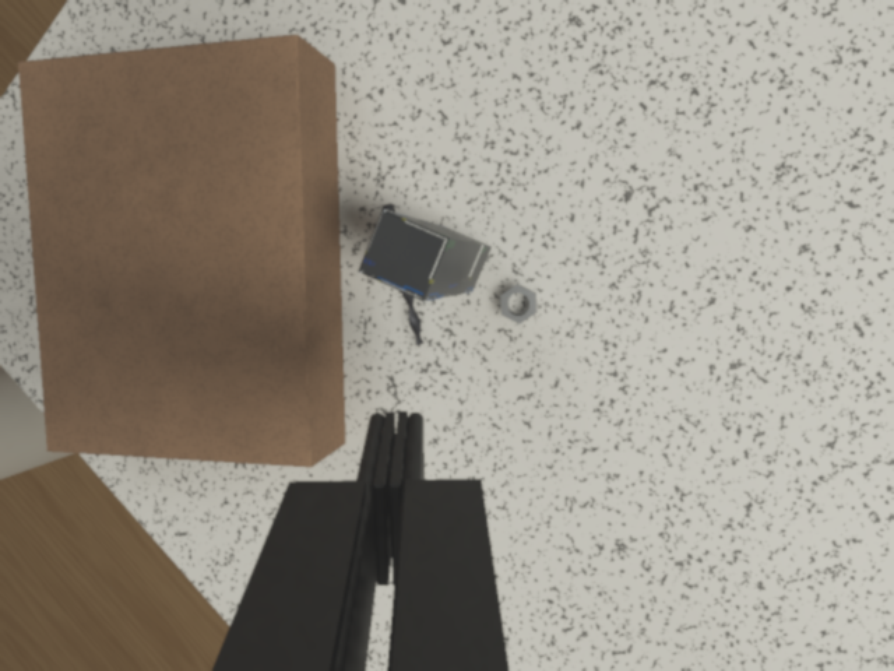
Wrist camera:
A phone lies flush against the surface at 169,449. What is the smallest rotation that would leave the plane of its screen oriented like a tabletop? 0°
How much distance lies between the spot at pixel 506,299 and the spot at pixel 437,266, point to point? 7 centimeters
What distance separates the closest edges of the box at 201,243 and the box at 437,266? 3 centimeters
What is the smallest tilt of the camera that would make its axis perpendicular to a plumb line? 76°
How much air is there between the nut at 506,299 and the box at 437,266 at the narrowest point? 1 centimeter
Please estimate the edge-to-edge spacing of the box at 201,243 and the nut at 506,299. 7 centimeters
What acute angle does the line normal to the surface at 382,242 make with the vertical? 0°
